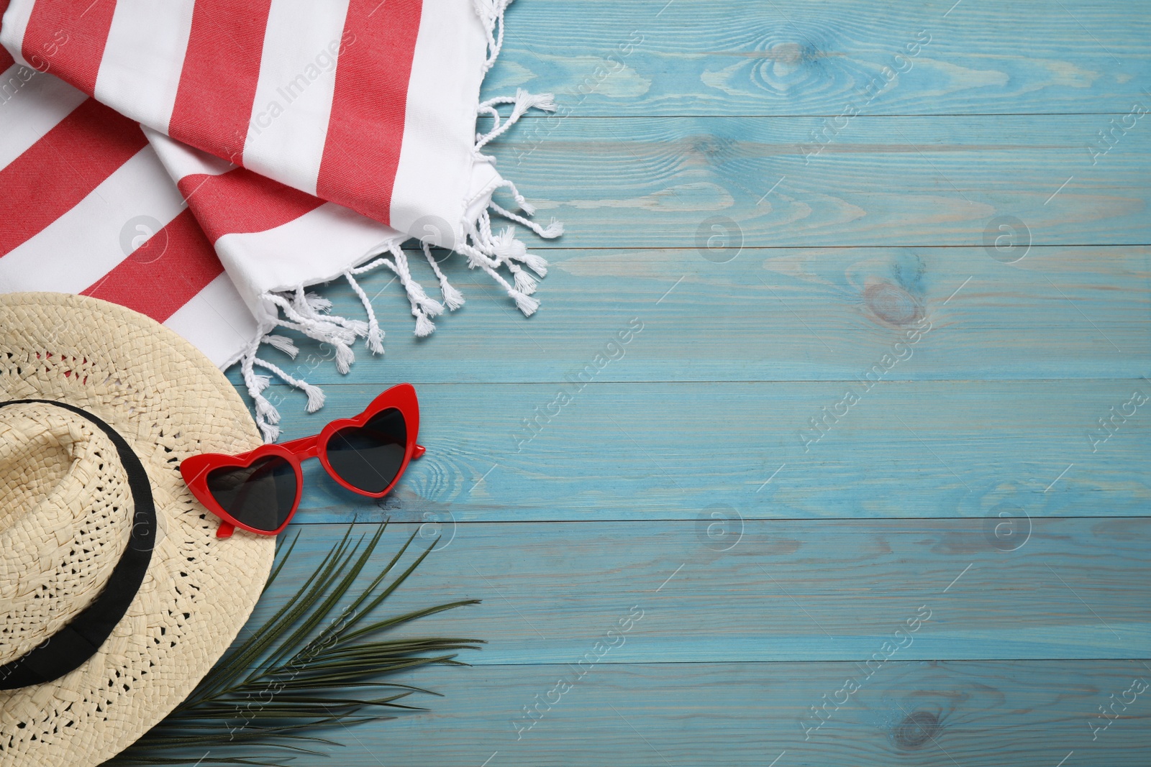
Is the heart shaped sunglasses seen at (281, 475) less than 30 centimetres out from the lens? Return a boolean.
false

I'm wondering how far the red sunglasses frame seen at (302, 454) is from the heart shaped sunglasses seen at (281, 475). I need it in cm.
It comes to 2.0 centimetres.

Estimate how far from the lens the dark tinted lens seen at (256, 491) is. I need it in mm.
It's 500 millimetres away.

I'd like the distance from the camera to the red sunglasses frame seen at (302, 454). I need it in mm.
Close to 532 millimetres.

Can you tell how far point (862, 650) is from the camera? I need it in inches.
Estimated at 21.3 inches.

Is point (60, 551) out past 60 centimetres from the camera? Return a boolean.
false

